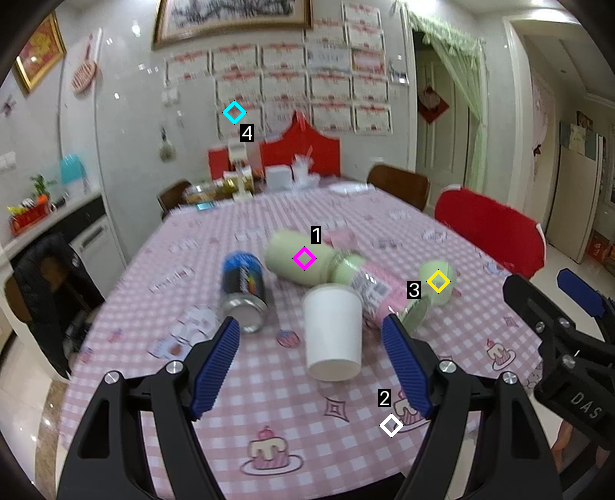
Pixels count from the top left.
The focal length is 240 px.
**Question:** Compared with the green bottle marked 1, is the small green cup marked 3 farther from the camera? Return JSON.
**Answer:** {"value": false}

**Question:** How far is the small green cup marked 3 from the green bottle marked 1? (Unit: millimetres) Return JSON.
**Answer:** {"value_mm": 196}

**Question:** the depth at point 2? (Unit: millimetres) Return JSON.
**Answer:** {"value_mm": 175}

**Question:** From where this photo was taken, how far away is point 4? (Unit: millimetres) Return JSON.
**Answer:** {"value_mm": 1108}

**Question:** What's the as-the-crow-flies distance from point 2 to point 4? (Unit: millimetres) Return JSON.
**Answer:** {"value_mm": 1437}

